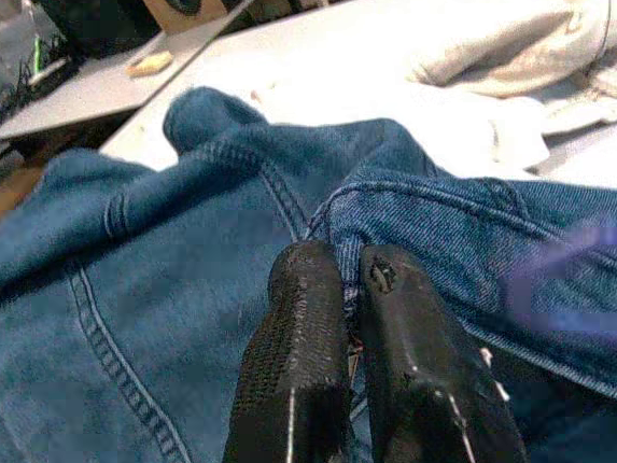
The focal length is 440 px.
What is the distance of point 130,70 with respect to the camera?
83.0cm

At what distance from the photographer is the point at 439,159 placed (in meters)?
0.249

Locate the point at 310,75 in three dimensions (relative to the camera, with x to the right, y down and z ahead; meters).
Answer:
(0.002, -0.129, 0.361)

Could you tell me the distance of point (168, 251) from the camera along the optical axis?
190mm

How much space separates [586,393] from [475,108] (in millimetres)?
196

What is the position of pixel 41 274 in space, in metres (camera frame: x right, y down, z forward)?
(-0.133, 0.021, 0.218)

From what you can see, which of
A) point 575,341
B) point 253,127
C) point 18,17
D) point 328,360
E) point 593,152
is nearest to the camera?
point 328,360

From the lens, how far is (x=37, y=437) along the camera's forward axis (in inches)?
7.15

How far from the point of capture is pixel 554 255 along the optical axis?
0.367ft

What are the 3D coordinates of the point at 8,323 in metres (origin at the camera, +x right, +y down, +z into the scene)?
(-0.144, 0.044, 0.211)

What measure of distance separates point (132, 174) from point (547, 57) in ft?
0.893

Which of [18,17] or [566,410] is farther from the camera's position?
[18,17]

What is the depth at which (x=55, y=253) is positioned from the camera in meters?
0.208

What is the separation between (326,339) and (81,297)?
17.4 centimetres

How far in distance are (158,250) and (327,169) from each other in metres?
0.082

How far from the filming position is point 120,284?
0.192 m

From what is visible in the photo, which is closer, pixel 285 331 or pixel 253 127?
pixel 285 331

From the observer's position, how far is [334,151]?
17.7 centimetres

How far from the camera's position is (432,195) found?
0.109 m

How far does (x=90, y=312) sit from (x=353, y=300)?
0.147 meters

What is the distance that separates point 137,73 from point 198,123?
0.702 m

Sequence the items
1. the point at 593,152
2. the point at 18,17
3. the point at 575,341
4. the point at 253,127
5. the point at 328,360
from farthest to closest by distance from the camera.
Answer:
the point at 18,17 → the point at 593,152 → the point at 253,127 → the point at 575,341 → the point at 328,360
